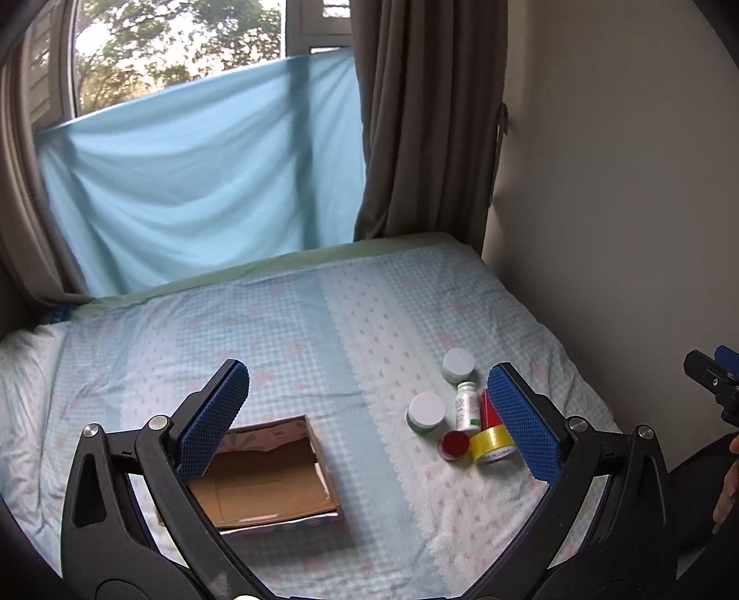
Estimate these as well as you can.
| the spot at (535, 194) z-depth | 30.4 in |
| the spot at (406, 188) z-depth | 34.2 in |
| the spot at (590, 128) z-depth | 19.5 in |
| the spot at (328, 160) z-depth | 37.4 in |
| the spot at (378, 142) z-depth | 29.7 in |
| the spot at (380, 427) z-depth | 19.8 in |
